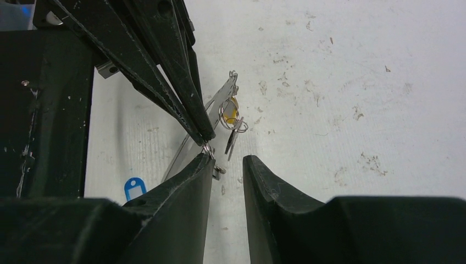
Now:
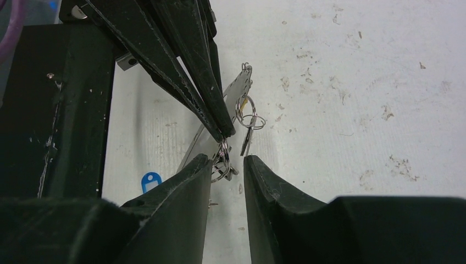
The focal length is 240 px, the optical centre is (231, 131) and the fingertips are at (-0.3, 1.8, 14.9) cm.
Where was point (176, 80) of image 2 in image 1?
[157, 87]
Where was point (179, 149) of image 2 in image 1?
[161, 153]
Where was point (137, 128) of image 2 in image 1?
[118, 135]
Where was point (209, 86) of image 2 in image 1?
[189, 93]
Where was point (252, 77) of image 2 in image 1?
[236, 83]
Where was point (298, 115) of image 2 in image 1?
[276, 117]
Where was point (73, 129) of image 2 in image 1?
[51, 137]
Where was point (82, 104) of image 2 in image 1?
[60, 111]
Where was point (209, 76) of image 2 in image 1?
[189, 83]
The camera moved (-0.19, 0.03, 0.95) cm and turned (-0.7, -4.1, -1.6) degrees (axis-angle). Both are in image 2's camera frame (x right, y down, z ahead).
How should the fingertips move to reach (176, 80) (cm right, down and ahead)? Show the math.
In image 1: (157, 87)
Lens distortion: small
Corrected for the turn = (157, 87) rotated by (0.7, 4.1, 1.6) degrees = (177, 83)
Parallax in y = 83 - 80 = 3 px, too small to triangulate
Estimated depth ≈ 12.9 cm
Right of the camera = (x - centre x) · depth / focal length = (176 - 231) · 12.9 / 240 = -3.0 cm
Down from the camera = (y - centre y) · depth / focal length = (80 - 131) · 12.9 / 240 = -2.7 cm
From the fingertips = (right, down, depth) - fingertips = (-3.0, -2.7, 12.9) - (-0.3, 1.8, 14.9) = (-2.7, -4.5, -2.0) cm
Between the fingers? no
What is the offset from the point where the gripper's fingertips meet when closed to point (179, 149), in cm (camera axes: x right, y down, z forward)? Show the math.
In image 1: (161, 153)
Lens distortion: small
Corrected for the turn = (161, 153) rotated by (0.7, 4.1, 1.6) degrees = (179, 148)
Parallax in y = 148 - 149 = -1 px, too small to triangulate
Estimated depth ≈ 28.4 cm
Right of the camera = (x - centre x) · depth / focal length = (179 - 231) · 28.4 / 240 = -6.2 cm
Down from the camera = (y - centre y) · depth / focal length = (149 - 131) · 28.4 / 240 = 2.1 cm
From the fingertips = (right, down, depth) - fingertips = (-6.2, 2.1, 28.4) - (-0.3, 1.8, 14.9) = (-5.9, 0.3, 13.5) cm
Between the fingers? no
